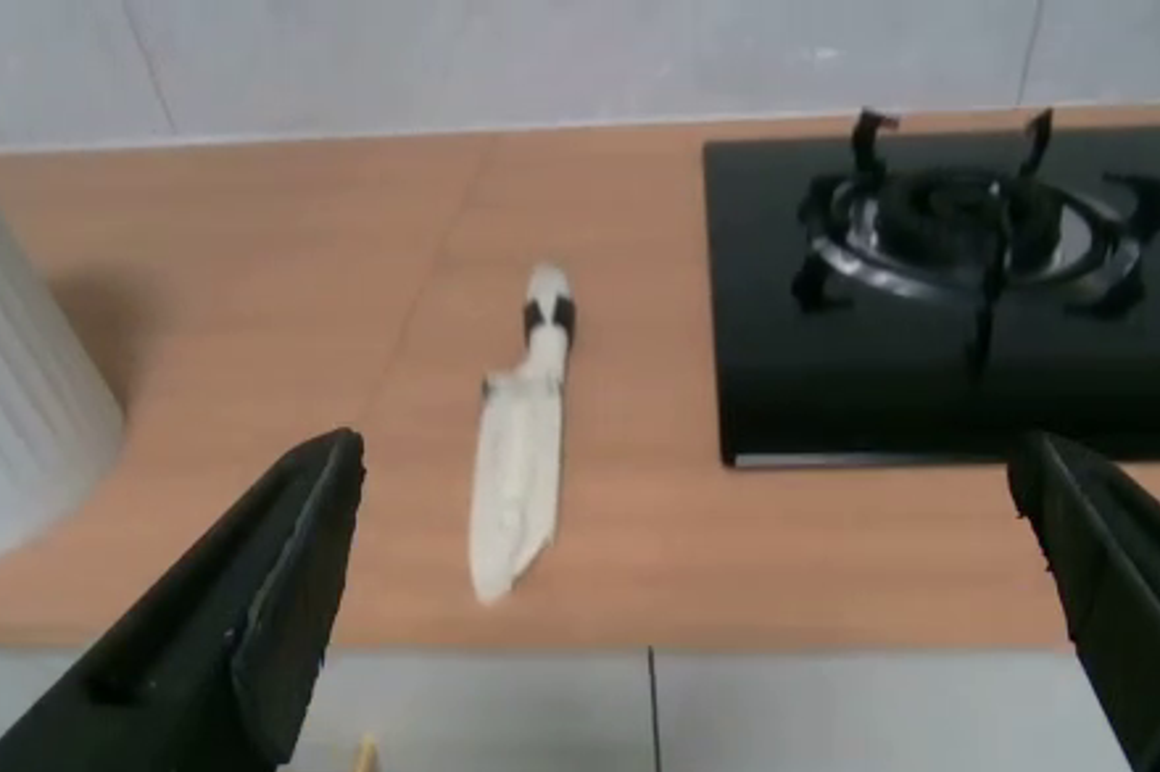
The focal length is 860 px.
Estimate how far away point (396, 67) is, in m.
0.75
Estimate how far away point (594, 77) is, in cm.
75.0
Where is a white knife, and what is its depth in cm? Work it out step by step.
Pixel: (518, 459)
Endpoints: (481, 430), (560, 437)
Size in pixels = sqrt((560 - 481)^2 + (437 - 430)^2) = 79 px
True size ≈ 4.3 cm
Distance = focal length * true size / size in pixels = 860 * 4.3 / 79 = 46.8 cm
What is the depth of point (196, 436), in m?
0.50
